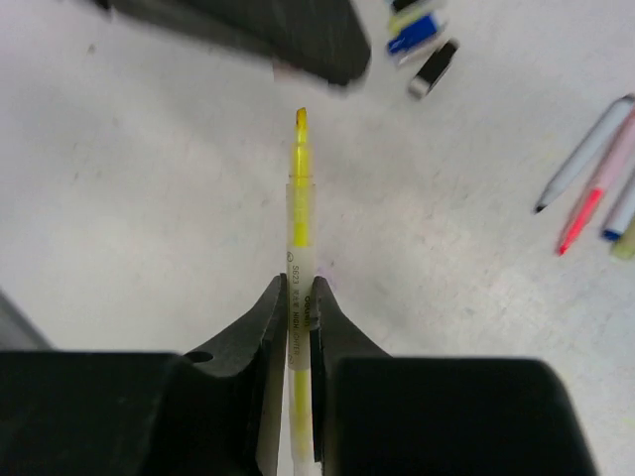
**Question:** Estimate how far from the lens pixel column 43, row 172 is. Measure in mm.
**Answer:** 325 millimeters

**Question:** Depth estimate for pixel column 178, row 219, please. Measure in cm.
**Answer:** 29.8 centimeters

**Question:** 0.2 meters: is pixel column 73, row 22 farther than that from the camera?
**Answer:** Yes

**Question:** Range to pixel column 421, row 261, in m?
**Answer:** 0.262 meters

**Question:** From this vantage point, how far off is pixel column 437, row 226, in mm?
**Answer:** 261 millimeters

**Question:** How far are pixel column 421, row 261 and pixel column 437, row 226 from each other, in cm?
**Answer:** 2.6 centimeters

